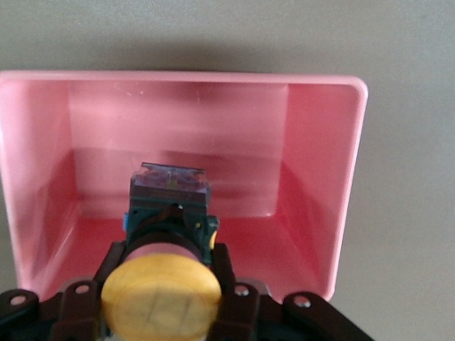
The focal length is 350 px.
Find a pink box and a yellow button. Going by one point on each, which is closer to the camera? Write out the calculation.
Pink box: pixel (272, 139), depth ≈ 21.1 cm
Yellow button: pixel (159, 297), depth ≈ 10.5 cm
Comparison: 10.5 < 21.1
Answer: yellow button
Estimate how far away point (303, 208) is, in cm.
18.8
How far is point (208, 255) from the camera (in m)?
0.142
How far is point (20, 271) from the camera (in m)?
0.148
